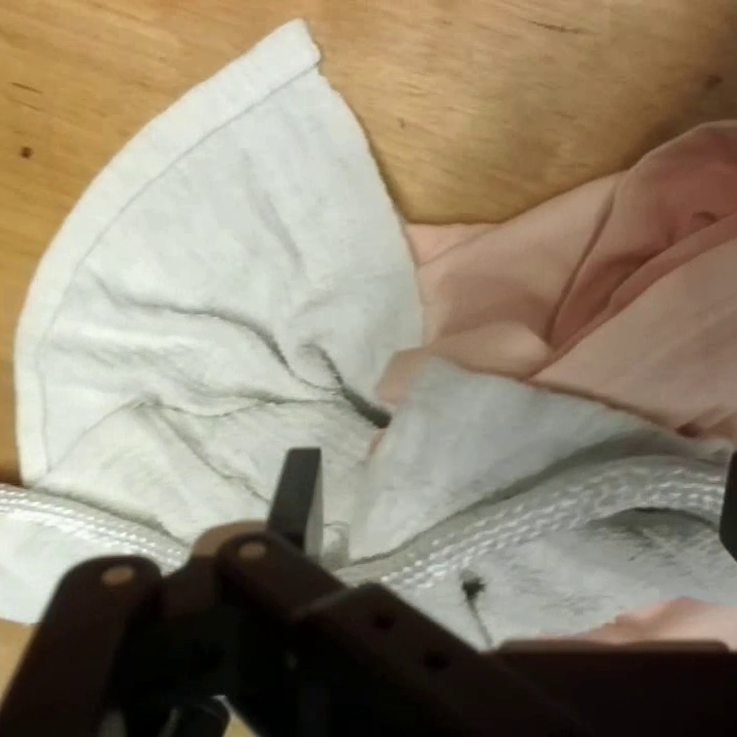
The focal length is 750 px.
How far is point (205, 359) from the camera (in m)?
0.309
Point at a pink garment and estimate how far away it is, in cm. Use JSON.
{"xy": [669, 298], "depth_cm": 19.8}
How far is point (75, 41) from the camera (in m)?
0.277
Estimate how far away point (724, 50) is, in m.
0.236
